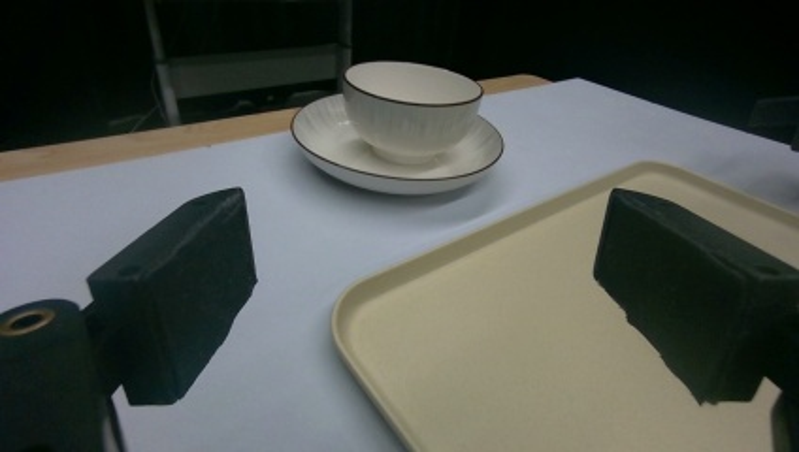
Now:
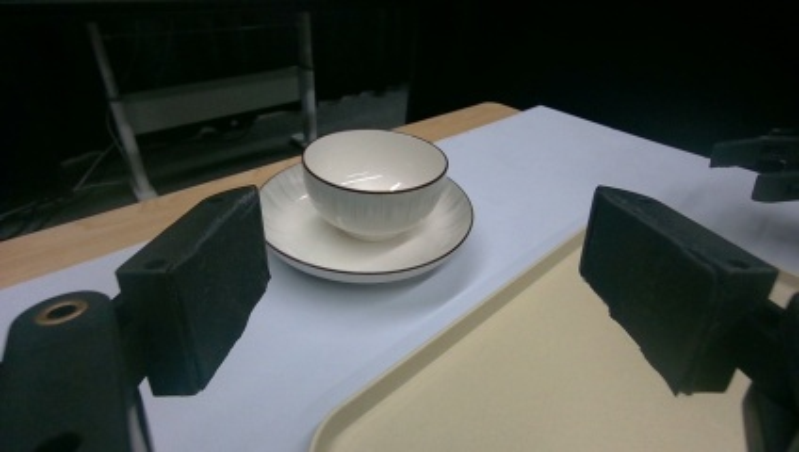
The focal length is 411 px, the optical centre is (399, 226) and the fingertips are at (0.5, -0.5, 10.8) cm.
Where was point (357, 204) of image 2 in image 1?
[393, 118]
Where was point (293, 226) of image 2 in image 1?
[329, 146]
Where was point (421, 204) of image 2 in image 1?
[453, 125]
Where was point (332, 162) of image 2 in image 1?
[371, 82]
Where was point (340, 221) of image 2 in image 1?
[376, 139]
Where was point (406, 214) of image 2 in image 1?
[439, 132]
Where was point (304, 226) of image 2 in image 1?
[340, 147]
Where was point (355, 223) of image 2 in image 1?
[390, 140]
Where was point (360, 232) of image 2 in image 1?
[395, 151]
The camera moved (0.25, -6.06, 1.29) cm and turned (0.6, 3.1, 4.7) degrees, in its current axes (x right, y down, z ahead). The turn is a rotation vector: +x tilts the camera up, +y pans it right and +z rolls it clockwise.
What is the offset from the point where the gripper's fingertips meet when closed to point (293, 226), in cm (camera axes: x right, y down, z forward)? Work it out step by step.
Match in image 1: (329, 146)
Lens distortion: small
Corrected for the turn = (329, 146) rotated by (-0.6, -3.1, -4.7) degrees = (300, 157)
Shift in y = 157 - 226 = -69 px
Pixels from centre = 157 - 226 = -69 px
Depth = (focal length · move down - pixels from centre · move ahead) / shift = (411 · (-6.06) - (-69) · 1.29) / (-69) = (-2490.66 - (-89.01)) / (-69) = -2401.65 / (-69) = 34.8 cm
Right of the camera ≈ -9.1 cm
Down from the camera ≈ 0.1 cm
Offset = (right, down, depth) - fingertips = (-9.1, 0.1, 34.8) - (0.5, -0.5, 10.8) = (-9.6, 0.6, 24.0) cm
Between the fingers? no
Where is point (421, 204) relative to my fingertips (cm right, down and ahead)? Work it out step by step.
Match in image 1: (453, 125)
Lens distortion: small
Corrected for the turn = (453, 125) rotated by (-0.6, -3.1, -4.7) degrees = (422, 127)
Shift in y = 127 - 204 = -77 px
Pixels from centre = 127 - 226 = -99 px
Depth = (focal length · move down - pixels from centre · move ahead) / shift = (411 · (-6.06) - (-99) · 1.29) / (-77) = (-2490.66 - (-127.71)) / (-77) = -2362.95 / (-77) = 30.7 cm
Right of the camera = (x - centre x) · depth / focal length = (421 - 399) · 30.7 / 411 = 1.6 cm
Down from the camera = (y - centre y) · depth / focal length = (204 - 226) · 30.7 / 411 = -1.6 cm
Offset = (right, down, depth) - fingertips = (1.6, -1.6, 30.7) - (0.5, -0.5, 10.8) = (1.1, -1.1, 19.9) cm
Between the fingers? no
